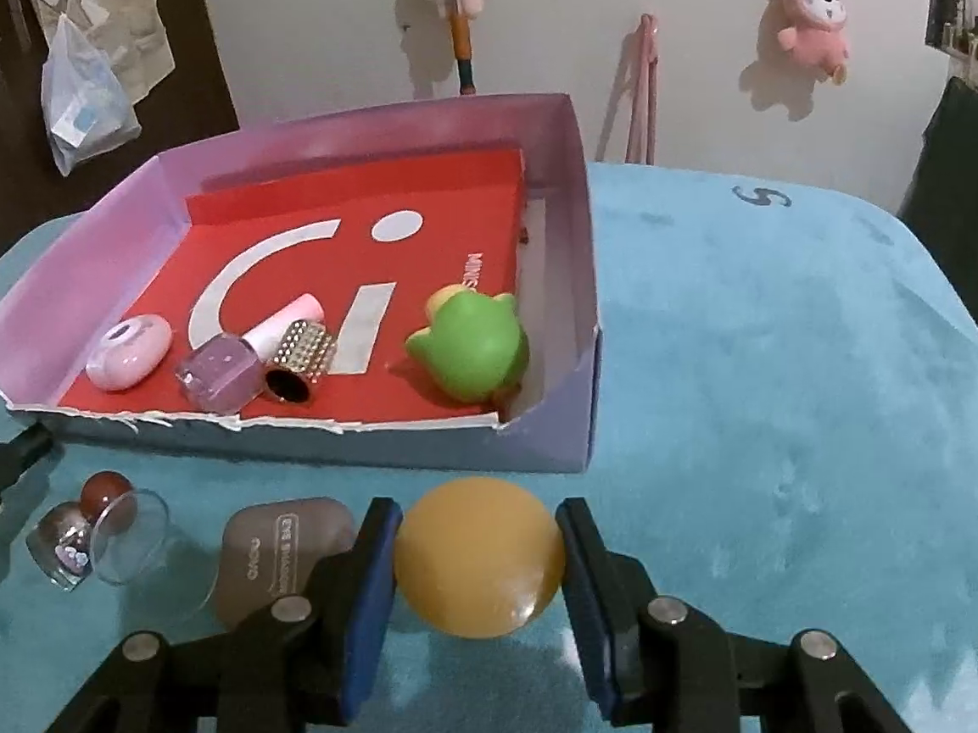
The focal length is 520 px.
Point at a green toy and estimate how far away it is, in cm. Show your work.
Pixel: (472, 346)
Opposite edges: (445, 392), (499, 295)
Apparent size = √((499 - 445)² + (392 - 295)²) = 111 px
Physical size ≈ 4.3 cm
Distance from the camera = focal length · physical size / apparent size = 520 · 4.3 / 111 = 20.1 cm
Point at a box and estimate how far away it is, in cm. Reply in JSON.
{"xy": [39, 338], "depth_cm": 23.2}
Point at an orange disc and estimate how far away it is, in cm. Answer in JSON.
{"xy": [477, 544], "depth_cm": 10.5}
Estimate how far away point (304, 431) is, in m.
0.165
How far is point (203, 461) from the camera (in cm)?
20.3
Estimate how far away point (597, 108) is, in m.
1.048
